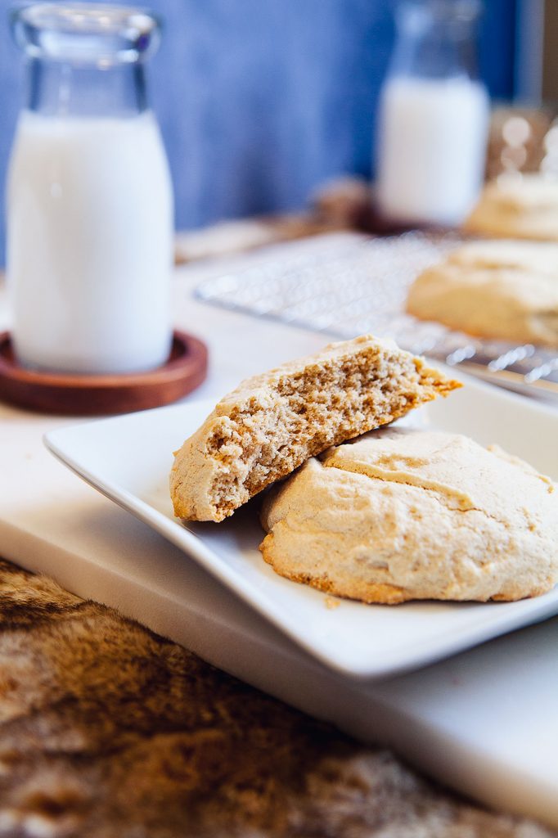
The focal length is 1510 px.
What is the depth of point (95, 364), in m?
0.54
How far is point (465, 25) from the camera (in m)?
0.91
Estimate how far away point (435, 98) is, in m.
0.90
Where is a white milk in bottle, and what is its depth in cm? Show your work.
Location: (430, 148)
Endpoints: (422, 222), (439, 79)
Apparent size = sqrt((439 - 422)**2 + (222 - 79)**2) = 144 px
Real size ~ 8.7 cm
Distance from the camera = focal length * real size / apparent size = 1510 * 8.7 / 144 = 91.2 cm
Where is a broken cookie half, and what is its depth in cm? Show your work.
Location: (295, 421)
Endpoints: (173, 486), (419, 358)
Apparent size = sqrt((419 - 173)**2 + (486 - 358)**2) = 277 px
Real size ~ 7.7 cm
Distance from the camera = focal length * real size / apparent size = 1510 * 7.7 / 277 = 42.0 cm
